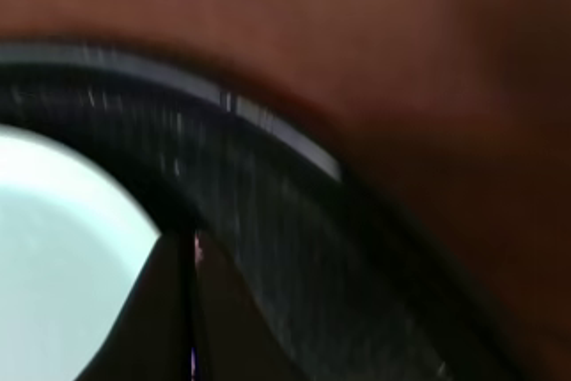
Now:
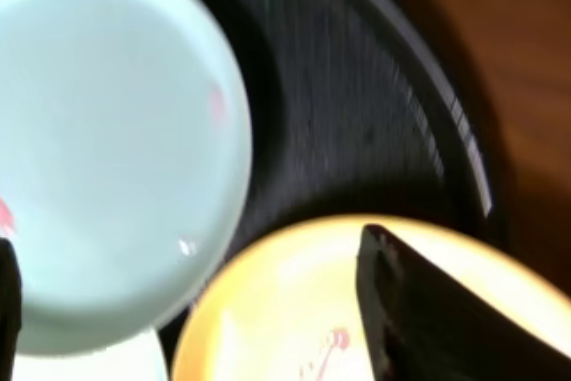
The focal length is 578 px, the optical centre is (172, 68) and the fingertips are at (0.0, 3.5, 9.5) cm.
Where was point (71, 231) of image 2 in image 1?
out of view
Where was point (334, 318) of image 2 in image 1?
out of view
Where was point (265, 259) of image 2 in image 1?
out of view
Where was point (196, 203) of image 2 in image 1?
out of view
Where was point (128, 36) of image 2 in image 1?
[30, 255]
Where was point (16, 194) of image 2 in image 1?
out of view
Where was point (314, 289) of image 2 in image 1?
out of view
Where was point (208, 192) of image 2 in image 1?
out of view
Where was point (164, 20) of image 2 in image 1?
[85, 231]
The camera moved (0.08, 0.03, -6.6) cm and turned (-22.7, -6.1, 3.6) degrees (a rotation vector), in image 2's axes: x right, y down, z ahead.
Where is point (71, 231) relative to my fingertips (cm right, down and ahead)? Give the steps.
Match in image 1: out of view, so can't triangulate
Depth ≈ 28.8 cm
Right of the camera = (x - centre x) × depth / focal length = (71 - 172) × 28.8 / 578 = -5.0 cm
Down from the camera = (y - centre y) × depth / focal length = (231 - 68) × 28.8 / 578 = 8.1 cm
From the fingertips = (right, down, depth) - fingertips = (-5.0, 8.1, 28.8) - (0.0, 3.5, 9.5) = (-5.0, 4.6, 19.3) cm
Between the fingers? no
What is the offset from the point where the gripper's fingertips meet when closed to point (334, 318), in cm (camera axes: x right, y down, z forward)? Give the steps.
Match in image 1: out of view, so can't triangulate
Depth ≈ 25.0 cm
Right of the camera = (x - centre x) × depth / focal length = (334 - 172) × 25.0 / 578 = 7.0 cm
Down from the camera = (y - centre y) × depth / focal length = (318 - 68) × 25.0 / 578 = 10.8 cm
From the fingertips = (right, down, depth) - fingertips = (7.0, 10.8, 25.0) - (0.0, 3.5, 9.5) = (7.0, 7.3, 15.5) cm
Between the fingers? no
